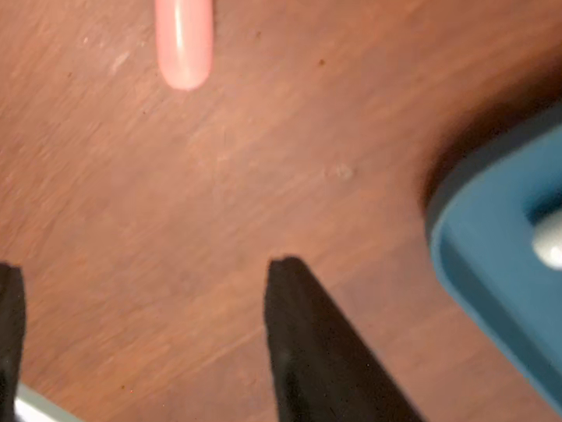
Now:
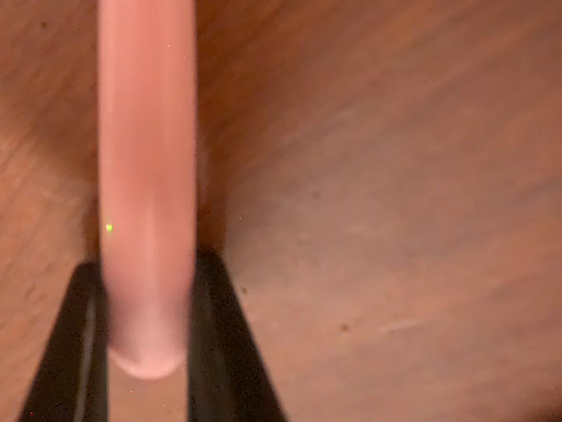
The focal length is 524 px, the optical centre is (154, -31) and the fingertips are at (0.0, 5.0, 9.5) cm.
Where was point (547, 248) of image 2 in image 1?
out of view
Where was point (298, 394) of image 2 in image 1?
[290, 137]
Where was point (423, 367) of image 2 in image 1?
[371, 94]
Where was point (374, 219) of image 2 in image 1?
out of view
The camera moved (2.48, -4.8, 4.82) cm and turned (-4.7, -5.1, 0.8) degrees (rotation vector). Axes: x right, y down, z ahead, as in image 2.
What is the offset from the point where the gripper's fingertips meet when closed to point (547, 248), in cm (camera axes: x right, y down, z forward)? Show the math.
In image 1: out of view, so can't triangulate
Depth by eye ~ 7.5 cm
Right of the camera ~ 5.7 cm
Down from the camera ~ 3.8 cm
Offset = (right, down, depth) - fingertips = (5.7, 3.8, 7.5) - (0.0, 5.0, 9.5) = (5.7, -1.2, -2.0) cm
Would the fingertips close on that exact spot? no
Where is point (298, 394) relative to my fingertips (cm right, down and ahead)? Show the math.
In image 1: (290, 137)
Lens distortion: small
Without the rotation = (290, 137) rotated by (4.7, 5.1, -0.8) degrees = (339, 92)
Shift in y = 92 - 394 = -302 px
Pixels from centre = 92 - (-31) = 123 px
Depth = (focal length * move down - pixels from centre * move ahead) / shift = (524 * (-4.8) - 123 * 4.82) / (-302) = (-2515.2 - 592.86) / (-302) = -3108.06 / (-302) = 10.3 cm
Right of the camera ~ 2.8 cm
Down from the camera ~ 7.8 cm
Offset = (right, down, depth) - fingertips = (2.8, 7.8, 10.3) - (0.0, 5.0, 9.5) = (2.8, 2.8, 0.8) cm
Would the fingertips close on that exact spot? no
